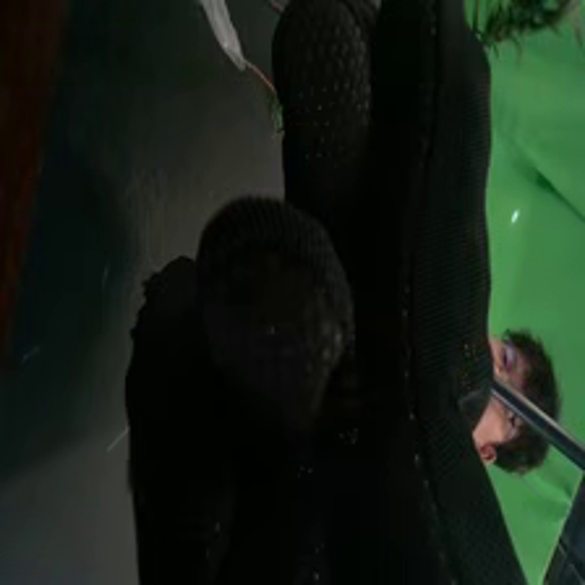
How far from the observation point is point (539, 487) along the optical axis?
97.6cm

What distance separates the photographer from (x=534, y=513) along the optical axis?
3.192 feet

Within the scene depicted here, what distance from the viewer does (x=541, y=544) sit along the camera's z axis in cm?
96.1

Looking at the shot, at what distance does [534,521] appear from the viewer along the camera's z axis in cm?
97.1
